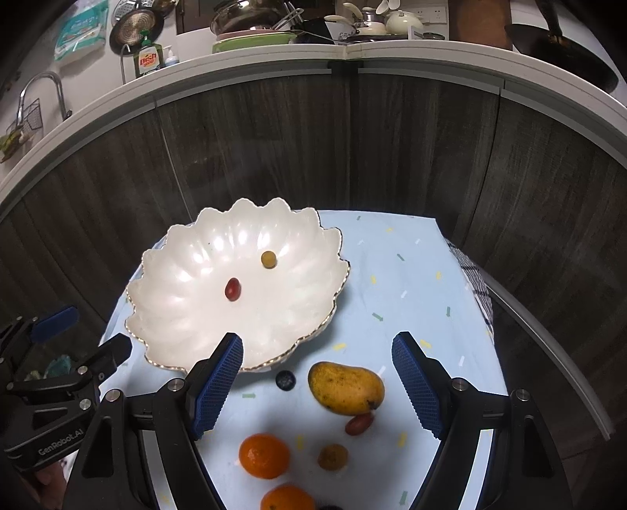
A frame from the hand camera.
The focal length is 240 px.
Taking depth into account, the surface at (506, 154) and the small brownish fruit seen at (333, 457) are forty-three centimetres apart.
In this photo, of the small red fruit seen at (358, 423) and the small brownish fruit seen at (333, 457), the one closer to the camera is the small brownish fruit.
In the depth comparison of the surface at (286, 163) and the pale blue cloth seen at (395, 282), the closer one is the pale blue cloth seen at (395, 282).
Of the two, the blueberry seen at (285, 379) and the surface at (464, 260), the farther is the surface at (464, 260).
From the look of it, the yellow mango seen at (345, 388) is nineteen centimetres from the camera.
distance from the surface at (285, 394) to the pale blue cloth seen at (395, 282) is roughly twenty centimetres
Of the surface at (256, 413) and the surface at (401, 186), the one sitting further away is the surface at (401, 186).
As the crow flies, the yellow mango seen at (345, 388) to the blueberry seen at (285, 379) is seven centimetres.
